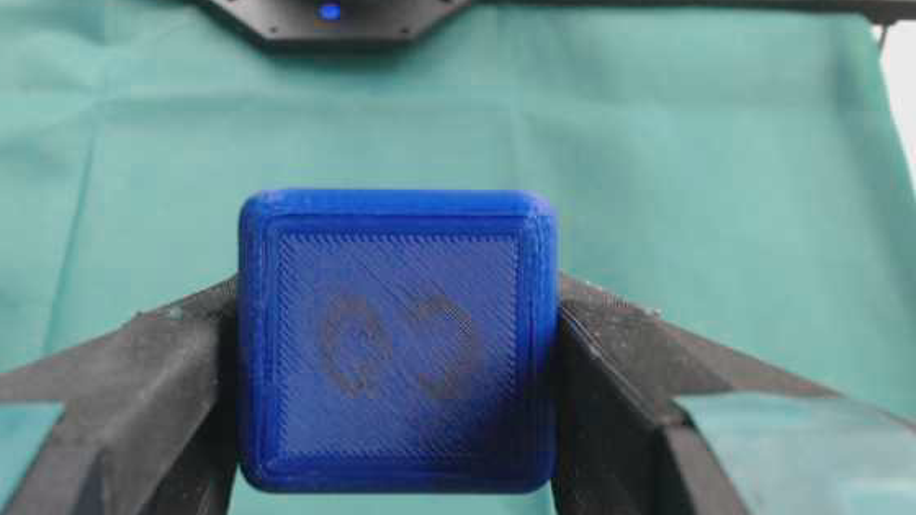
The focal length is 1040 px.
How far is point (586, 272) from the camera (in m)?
0.537
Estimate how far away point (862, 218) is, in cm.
56.4
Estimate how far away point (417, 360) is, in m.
0.139
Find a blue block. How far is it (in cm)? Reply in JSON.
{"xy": [398, 309], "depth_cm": 13.8}
